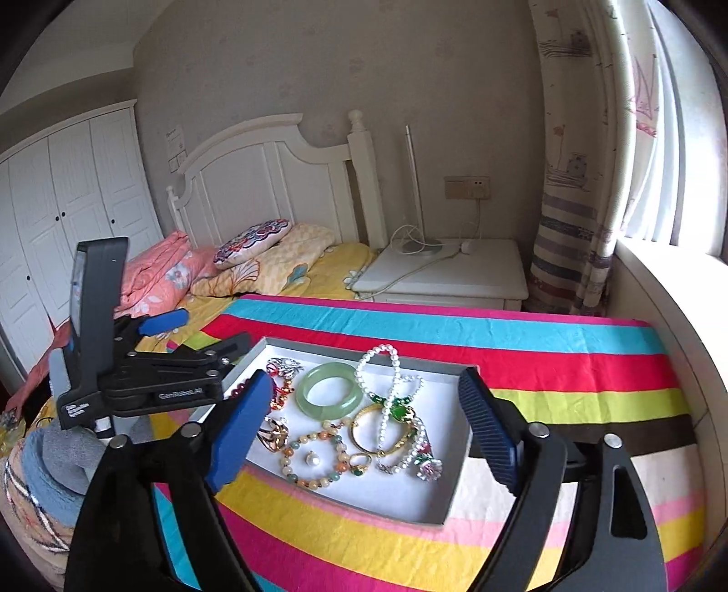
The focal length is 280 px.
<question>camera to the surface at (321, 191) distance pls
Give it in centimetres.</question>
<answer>About 114.0 cm.</answer>
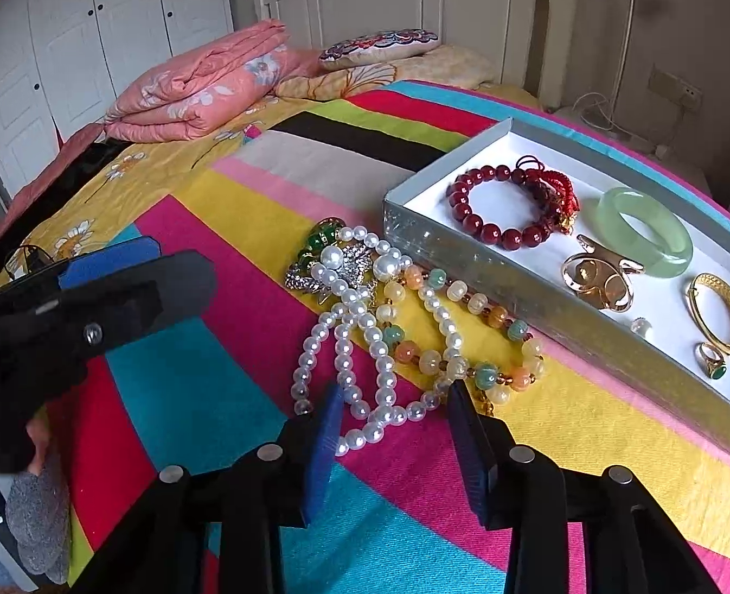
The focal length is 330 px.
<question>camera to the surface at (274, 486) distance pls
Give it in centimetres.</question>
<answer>About 6.5 cm.</answer>
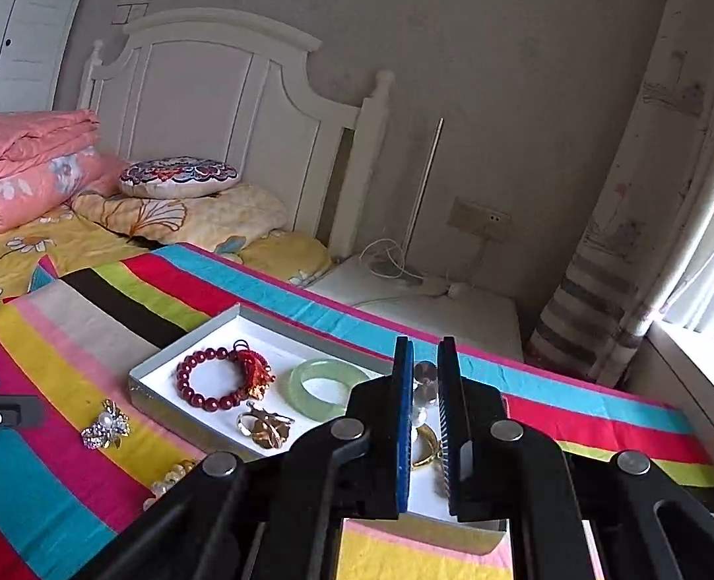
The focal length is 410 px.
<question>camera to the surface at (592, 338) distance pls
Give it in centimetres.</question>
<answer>About 79.5 cm.</answer>
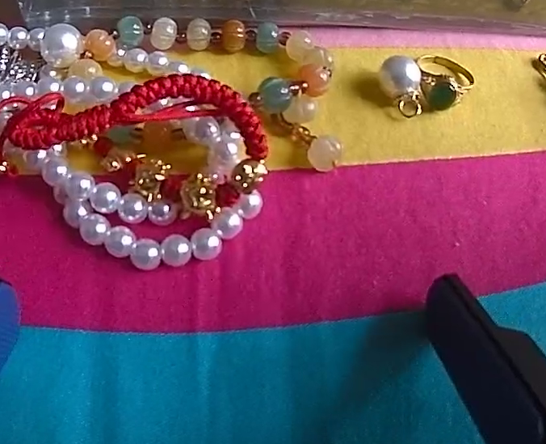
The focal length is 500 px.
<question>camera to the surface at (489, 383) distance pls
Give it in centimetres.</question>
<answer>About 8.7 cm.</answer>
